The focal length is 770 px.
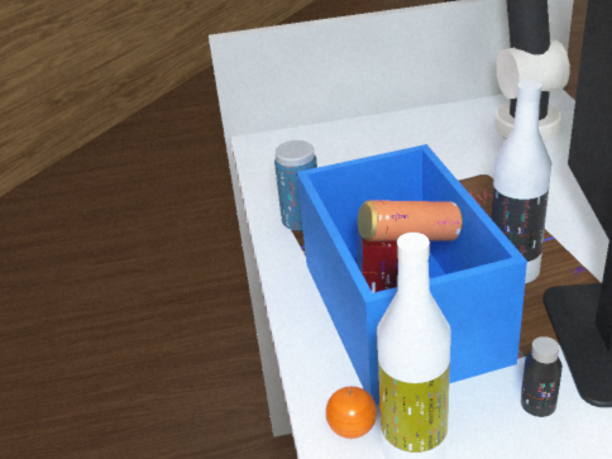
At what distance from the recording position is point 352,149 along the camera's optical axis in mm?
1479

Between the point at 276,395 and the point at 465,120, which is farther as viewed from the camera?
the point at 276,395

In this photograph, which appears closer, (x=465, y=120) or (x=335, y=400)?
(x=335, y=400)

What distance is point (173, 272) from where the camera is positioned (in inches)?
106.58

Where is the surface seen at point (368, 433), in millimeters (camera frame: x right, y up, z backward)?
(75, -244, -932)

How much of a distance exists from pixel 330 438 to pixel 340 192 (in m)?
0.36

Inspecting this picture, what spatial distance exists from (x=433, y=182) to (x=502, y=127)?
0.41 m

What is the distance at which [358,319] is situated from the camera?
923 mm

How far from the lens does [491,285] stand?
90.5cm

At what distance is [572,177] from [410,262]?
28.44 inches

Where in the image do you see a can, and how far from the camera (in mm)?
[409, 219], 990 mm

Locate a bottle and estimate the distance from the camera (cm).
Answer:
(414, 367), 77.8 cm

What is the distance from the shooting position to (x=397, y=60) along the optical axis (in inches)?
60.17

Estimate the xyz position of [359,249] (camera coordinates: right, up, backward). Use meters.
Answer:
(0.073, -0.027, -1.052)

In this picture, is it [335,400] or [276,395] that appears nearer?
[335,400]

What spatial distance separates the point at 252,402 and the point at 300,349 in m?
1.19

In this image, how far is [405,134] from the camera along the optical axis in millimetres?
1510

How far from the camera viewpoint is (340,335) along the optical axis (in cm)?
105.7

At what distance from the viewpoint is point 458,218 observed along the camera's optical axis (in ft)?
3.34
